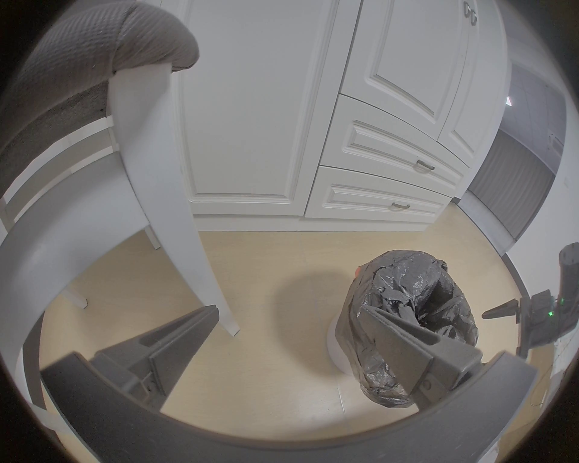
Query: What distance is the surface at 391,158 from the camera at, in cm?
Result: roughly 39.3 cm
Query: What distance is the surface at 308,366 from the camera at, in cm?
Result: roughly 28.3 cm
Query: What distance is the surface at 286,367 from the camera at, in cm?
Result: roughly 27.6 cm
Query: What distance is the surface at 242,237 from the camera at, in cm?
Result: roughly 51.9 cm
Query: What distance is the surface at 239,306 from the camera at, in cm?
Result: roughly 36.0 cm
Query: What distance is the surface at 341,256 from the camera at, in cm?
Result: roughly 53.4 cm
